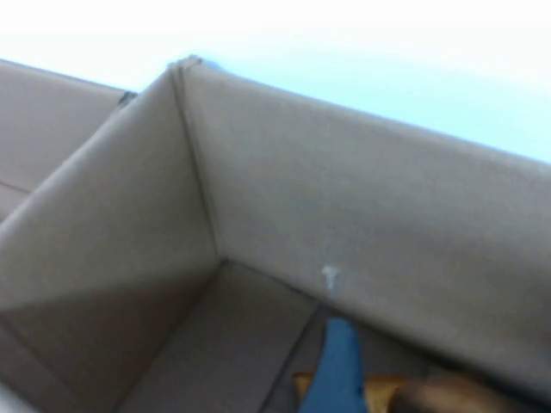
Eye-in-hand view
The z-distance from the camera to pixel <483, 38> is 20.8 cm.
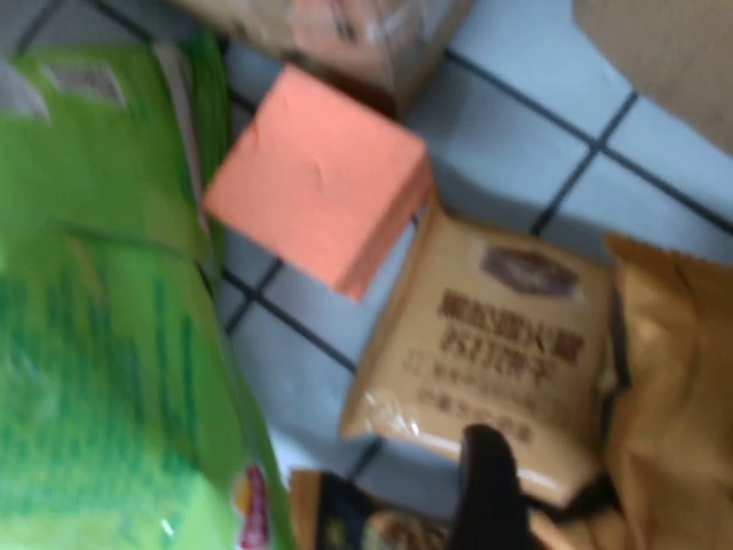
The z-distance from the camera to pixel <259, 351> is 17.7 cm.
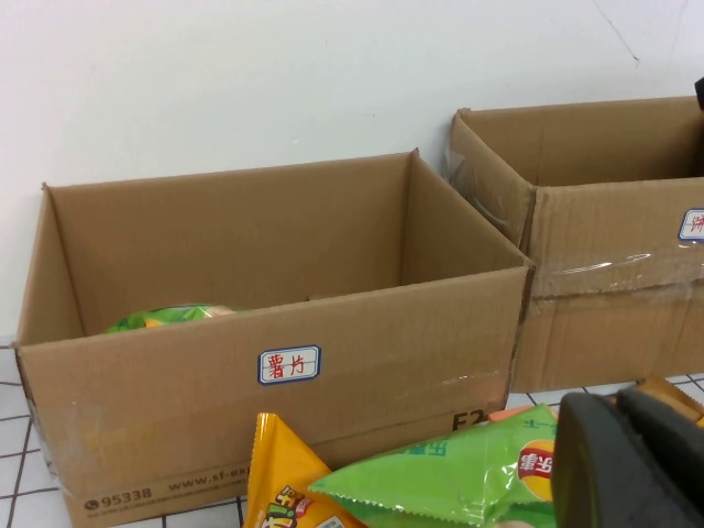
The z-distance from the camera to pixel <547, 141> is 62.0 cm.
